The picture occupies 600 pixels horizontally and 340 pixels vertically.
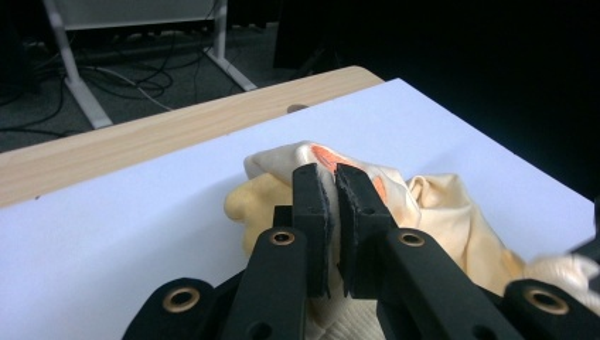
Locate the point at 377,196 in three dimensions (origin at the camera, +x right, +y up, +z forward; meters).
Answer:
(0.023, -0.008, 0.093)

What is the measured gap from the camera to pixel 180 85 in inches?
62.31

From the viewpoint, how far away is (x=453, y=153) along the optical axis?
0.474 meters

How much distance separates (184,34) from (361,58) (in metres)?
1.237

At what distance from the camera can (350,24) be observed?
135.7 centimetres

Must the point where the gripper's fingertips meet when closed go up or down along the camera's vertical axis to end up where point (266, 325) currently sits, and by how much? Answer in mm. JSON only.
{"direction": "down", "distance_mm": 18}

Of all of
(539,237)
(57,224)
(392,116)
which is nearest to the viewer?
(57,224)

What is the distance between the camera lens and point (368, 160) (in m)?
0.418

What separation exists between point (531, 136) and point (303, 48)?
110.5 centimetres

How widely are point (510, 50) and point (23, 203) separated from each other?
3.334 feet

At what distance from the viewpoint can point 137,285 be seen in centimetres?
24.5

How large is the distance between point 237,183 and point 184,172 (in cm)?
5.8

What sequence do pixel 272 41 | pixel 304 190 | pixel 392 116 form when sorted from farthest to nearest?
pixel 272 41 > pixel 392 116 > pixel 304 190

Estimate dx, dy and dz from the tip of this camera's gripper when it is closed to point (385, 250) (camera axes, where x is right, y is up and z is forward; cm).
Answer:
(1.1, -1.2, -4.0)

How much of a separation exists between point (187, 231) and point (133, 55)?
1.736 m

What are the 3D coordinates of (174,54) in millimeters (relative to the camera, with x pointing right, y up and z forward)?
(-725, 669, 1769)

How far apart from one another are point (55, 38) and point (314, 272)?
5.312ft

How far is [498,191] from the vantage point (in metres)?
0.432

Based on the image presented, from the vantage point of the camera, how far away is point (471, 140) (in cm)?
51.2

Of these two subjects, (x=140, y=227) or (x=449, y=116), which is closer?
(x=140, y=227)

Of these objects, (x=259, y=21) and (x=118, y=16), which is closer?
(x=118, y=16)

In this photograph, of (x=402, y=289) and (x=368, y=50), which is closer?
(x=402, y=289)

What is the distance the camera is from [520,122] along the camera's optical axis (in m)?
0.811

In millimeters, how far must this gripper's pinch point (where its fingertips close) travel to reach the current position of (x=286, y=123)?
329

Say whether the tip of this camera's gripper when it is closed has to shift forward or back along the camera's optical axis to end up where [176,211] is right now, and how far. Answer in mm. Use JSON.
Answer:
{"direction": "forward", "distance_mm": 185}

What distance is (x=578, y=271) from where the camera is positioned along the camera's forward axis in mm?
162

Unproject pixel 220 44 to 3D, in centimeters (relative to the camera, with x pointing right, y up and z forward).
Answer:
(-45.9, 72.0, 175.7)
